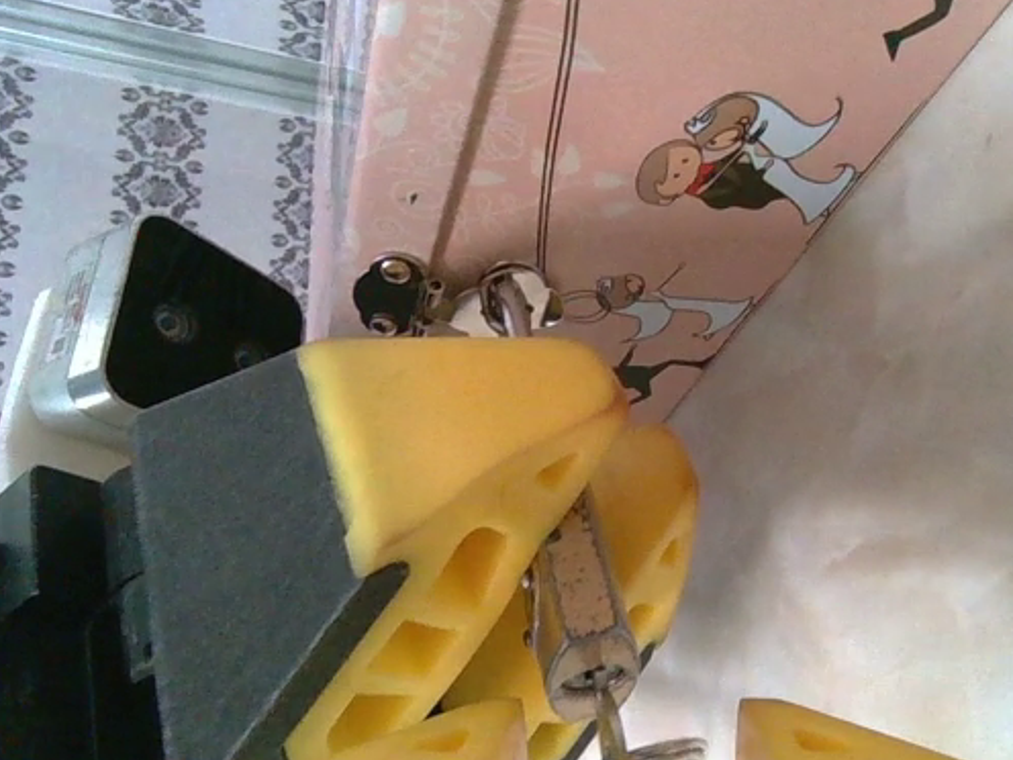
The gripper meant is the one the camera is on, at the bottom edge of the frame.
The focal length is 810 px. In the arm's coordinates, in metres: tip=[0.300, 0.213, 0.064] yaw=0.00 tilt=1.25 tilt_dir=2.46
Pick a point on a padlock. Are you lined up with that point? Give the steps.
Padlock: at (583, 601)
Going straight down, the gripper lands at: (985, 707)
Error right in the picture ≈ -0.017 m
Error up in the picture ≈ 0.016 m
Picture right, in the arm's axes = (cos(yaw), sin(yaw)) = (cos(0.00), sin(0.00)) = (1.000, 0.000)
Picture up, in the arm's axes = (-sin(yaw), cos(yaw)) = (0.000, 1.000)
Move = error right × picture right + error up × picture up = -0.017 × (1.000, 0.000) + 0.016 × (0.000, 1.000) = (-0.017, 0.016) m
Goal = tip + move = (0.300, 0.213) + (-0.017, 0.016) = (0.283, 0.229) m
Distance to move = √((-0.017)² + 0.016²) = 0.023 m
Lined up (within 0.02 m)? 0.023 ≥ 0.02, so no
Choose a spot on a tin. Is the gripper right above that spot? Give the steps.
Tin: at (752, 78)
Going straight down, the gripper lands at: (985, 707)
Error right in the picture ≈ -0.003 m
Error up in the picture ≈ 0.094 m
Picture right, in the arm's axes = (cos(yaw), sin(yaw)) = (cos(0.00), sin(0.00)) = (1.000, 0.000)
Picture up, in the arm's axes = (-sin(yaw), cos(yaw)) = (0.000, 1.000)
Move = error right × picture right + error up × picture up = -0.003 × (1.000, 0.000) + 0.094 × (0.000, 1.000) = (-0.003, 0.094) m
Goal = tip + move = (0.300, 0.213) + (-0.003, 0.094) = (0.297, 0.307) m
Distance to move = √((-0.003)² + 0.094²) = 0.094 m
Lined up (within 0.02 m)? 0.094 ≥ 0.02, so no
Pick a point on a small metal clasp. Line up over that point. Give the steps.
Small metal clasp: at (509, 301)
Going straight down, the gripper lands at: (985, 707)
Error right in the picture ≈ -0.051 m
Error up in the picture ≈ 0.071 m
Picture right, in the arm's axes = (cos(yaw), sin(yaw)) = (cos(0.00), sin(0.00)) = (1.000, 0.000)
Picture up, in the arm's axes = (-sin(yaw), cos(yaw)) = (0.000, 1.000)
Move = error right × picture right + error up × picture up = -0.051 × (1.000, 0.000) + 0.071 × (0.000, 1.000) = (-0.051, 0.071) m
Goal = tip + move = (0.300, 0.213) + (-0.051, 0.071) = (0.249, 0.284) m
Distance to move = √((-0.051)² + 0.071²) = 0.087 m
Lined up already (within 0.02 m)? 0.087 ≥ 0.02, so no
